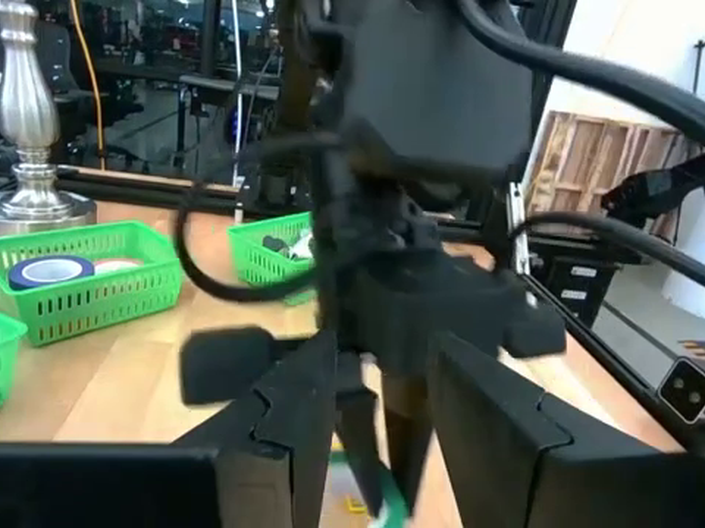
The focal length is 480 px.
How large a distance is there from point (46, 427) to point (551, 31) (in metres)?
0.76

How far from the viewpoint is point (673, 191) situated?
30.65 inches

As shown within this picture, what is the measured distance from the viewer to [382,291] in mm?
184

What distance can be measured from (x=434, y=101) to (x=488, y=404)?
115mm

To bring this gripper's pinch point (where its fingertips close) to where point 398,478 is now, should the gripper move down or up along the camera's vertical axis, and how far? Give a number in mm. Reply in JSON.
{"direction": "down", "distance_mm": 88}

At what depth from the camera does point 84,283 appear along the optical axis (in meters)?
0.37

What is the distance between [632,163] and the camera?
137.08 inches

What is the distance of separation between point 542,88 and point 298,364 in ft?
2.45

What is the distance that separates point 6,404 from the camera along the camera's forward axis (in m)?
0.31

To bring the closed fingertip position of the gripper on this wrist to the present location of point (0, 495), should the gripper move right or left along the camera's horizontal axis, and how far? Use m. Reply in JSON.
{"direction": "left", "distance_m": 0.033}

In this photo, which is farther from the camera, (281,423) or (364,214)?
(364,214)

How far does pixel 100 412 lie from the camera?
0.32 metres

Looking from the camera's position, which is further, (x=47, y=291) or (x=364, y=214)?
(x=47, y=291)

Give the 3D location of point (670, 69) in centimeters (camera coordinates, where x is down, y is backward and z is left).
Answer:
(-128.8, -320.1, -210.2)

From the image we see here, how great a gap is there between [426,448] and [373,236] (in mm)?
111

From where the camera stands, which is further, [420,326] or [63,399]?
[63,399]

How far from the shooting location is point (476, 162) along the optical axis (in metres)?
0.16

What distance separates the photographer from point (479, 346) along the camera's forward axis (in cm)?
18.1

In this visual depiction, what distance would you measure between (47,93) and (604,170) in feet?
12.18

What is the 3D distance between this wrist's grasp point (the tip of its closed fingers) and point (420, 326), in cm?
6.8

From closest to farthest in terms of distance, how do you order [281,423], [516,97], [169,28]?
1. [281,423]
2. [516,97]
3. [169,28]

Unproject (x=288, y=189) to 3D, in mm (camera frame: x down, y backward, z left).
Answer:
(-116, -746, 101)

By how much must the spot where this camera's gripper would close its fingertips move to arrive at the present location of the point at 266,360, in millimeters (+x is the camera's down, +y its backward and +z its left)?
(21, -95, 44)

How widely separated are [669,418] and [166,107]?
332.2 centimetres

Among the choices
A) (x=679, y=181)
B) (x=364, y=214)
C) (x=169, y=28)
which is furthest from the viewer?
(x=169, y=28)

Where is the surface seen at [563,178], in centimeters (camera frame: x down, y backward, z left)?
(-62.5, -350.6, -153.0)

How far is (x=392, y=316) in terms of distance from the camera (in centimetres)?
17.7
